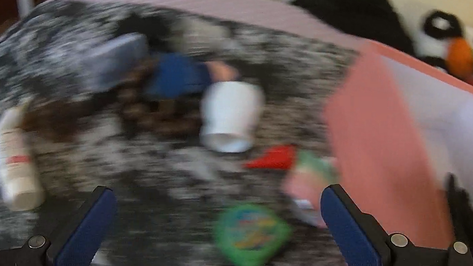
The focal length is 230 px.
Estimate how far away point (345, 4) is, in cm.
50.2
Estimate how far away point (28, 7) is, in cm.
49.9
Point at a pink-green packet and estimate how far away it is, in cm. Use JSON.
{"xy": [308, 185], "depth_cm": 20.3}
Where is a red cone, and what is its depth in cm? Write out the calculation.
Position in the image: (272, 157)
Endpoints: (270, 148), (270, 169)
Size in the image = 169 - 148 = 21 px
Real size ~ 2.2 cm
Distance = focal length * real size / size in the image = 230 * 2.2 / 21 = 24.1 cm
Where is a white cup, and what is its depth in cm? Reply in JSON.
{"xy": [230, 121], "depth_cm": 22.5}
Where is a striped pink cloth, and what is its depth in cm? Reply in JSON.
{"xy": [220, 2], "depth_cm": 45.5}
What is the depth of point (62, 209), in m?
0.17
